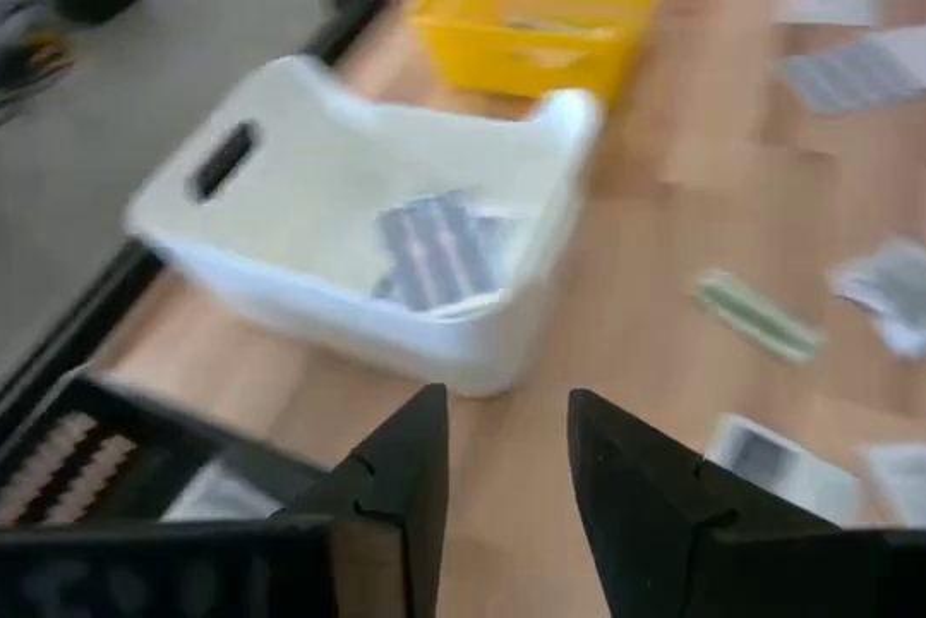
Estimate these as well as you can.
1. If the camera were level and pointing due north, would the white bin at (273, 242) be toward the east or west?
west
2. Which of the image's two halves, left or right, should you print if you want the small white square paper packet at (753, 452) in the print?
right
